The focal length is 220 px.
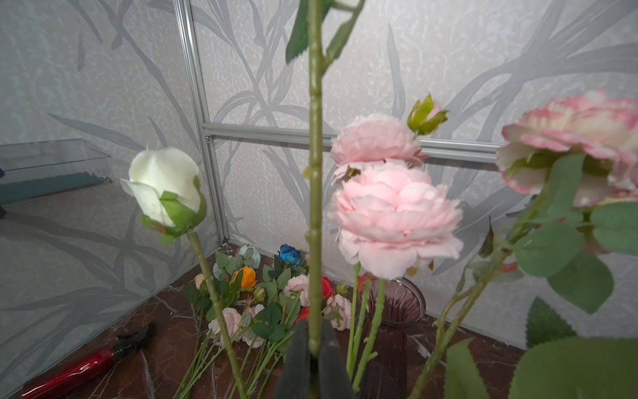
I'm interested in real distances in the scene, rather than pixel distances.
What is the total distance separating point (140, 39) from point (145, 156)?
24.94 inches

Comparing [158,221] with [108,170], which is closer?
[158,221]

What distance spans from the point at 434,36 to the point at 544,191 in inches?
15.25

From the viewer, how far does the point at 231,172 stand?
780 mm

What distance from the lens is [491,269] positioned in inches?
6.25

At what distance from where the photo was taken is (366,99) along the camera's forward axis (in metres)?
0.501

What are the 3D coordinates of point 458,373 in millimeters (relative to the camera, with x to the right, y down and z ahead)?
(84, 92, 128)

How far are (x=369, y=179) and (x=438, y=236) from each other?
0.150 ft

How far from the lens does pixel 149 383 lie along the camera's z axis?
0.432m

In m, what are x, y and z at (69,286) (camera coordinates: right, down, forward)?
(-0.574, 0.189, 0.533)

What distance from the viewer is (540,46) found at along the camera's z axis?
1.158 feet

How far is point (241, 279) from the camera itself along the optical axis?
606 millimetres

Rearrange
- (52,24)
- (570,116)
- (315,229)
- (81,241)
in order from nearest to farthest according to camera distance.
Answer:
(315,229) < (570,116) < (52,24) < (81,241)

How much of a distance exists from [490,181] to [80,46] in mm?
893

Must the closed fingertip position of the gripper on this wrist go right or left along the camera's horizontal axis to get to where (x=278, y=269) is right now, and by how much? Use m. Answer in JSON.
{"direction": "left", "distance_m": 0.085}

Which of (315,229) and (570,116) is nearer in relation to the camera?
(315,229)

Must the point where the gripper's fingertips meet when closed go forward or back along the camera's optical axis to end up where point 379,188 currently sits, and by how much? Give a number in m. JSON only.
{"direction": "forward", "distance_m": 0.023}

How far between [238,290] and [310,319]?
0.579 meters

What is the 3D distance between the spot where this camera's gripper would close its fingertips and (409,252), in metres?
0.062

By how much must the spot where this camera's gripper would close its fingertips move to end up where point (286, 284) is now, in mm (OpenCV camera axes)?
(-58, 146, 470)

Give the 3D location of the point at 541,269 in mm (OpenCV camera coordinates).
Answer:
(131, 36, 127)

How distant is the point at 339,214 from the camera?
0.130m

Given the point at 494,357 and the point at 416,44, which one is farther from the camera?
the point at 494,357

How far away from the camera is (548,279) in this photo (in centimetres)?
16.1

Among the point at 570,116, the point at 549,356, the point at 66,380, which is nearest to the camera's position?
the point at 549,356

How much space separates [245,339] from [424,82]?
0.621m

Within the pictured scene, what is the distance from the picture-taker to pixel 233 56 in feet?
2.043
